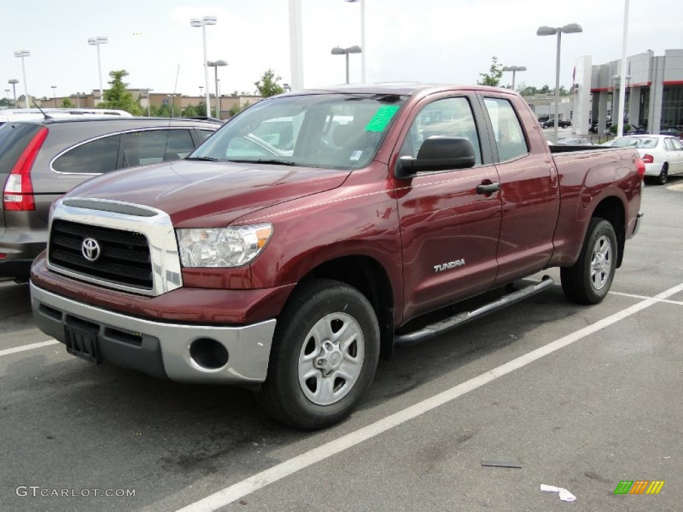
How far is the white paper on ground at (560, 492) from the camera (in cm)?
318.9
